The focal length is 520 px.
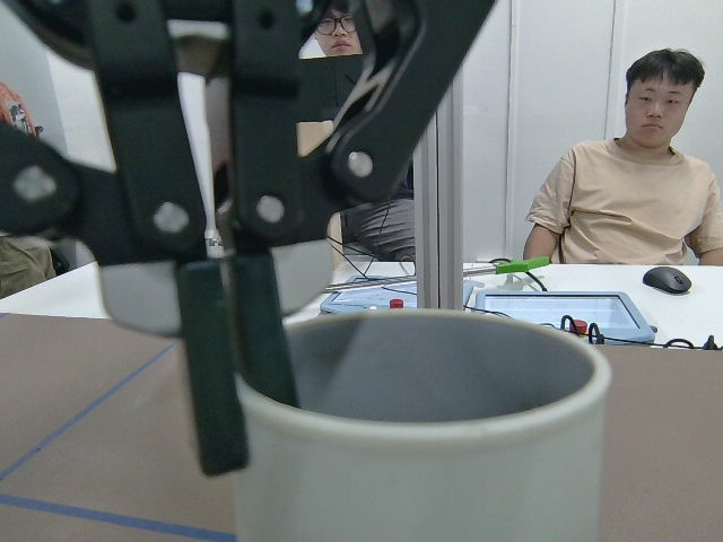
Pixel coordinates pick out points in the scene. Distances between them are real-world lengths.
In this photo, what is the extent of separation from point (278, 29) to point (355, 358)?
4.11 inches

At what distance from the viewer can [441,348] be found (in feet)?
0.560

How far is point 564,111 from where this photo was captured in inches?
93.40

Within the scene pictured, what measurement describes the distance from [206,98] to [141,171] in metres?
0.030

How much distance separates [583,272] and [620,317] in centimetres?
34.0

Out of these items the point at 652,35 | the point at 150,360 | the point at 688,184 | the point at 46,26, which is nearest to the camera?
the point at 46,26

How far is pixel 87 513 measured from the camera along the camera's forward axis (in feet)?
1.514

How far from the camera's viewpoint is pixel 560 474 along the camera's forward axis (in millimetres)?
101

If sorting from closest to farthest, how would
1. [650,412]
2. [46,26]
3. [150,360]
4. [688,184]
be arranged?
[46,26] → [650,412] → [150,360] → [688,184]

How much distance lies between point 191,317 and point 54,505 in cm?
49.4

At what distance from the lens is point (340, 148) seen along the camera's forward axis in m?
0.107

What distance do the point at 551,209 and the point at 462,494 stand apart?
172.8cm

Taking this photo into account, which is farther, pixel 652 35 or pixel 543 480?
pixel 652 35

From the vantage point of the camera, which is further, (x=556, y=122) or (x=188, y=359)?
(x=556, y=122)

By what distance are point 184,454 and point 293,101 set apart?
51.4cm

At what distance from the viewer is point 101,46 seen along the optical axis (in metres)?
0.086

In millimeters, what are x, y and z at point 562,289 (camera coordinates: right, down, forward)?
(453, 46, 1188)

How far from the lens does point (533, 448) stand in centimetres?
9.7

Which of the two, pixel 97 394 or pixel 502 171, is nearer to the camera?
pixel 97 394

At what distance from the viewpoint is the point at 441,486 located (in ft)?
0.307

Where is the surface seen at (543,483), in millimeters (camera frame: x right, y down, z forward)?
(34, 41, 99)

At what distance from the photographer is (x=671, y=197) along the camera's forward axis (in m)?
1.545

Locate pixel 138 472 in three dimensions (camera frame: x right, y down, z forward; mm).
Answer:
(-220, 199, 511)
